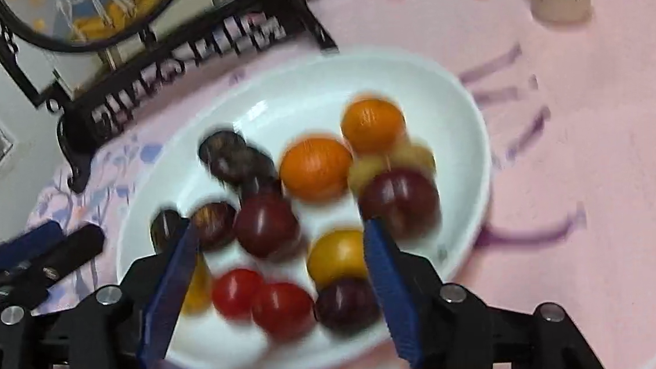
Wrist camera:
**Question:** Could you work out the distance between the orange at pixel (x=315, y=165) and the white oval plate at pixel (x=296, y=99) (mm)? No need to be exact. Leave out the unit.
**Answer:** 113

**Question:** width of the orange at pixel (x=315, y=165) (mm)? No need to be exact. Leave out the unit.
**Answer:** 40

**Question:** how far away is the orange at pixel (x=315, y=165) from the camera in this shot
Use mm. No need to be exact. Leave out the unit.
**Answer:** 205

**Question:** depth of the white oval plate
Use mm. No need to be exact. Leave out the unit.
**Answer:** 307

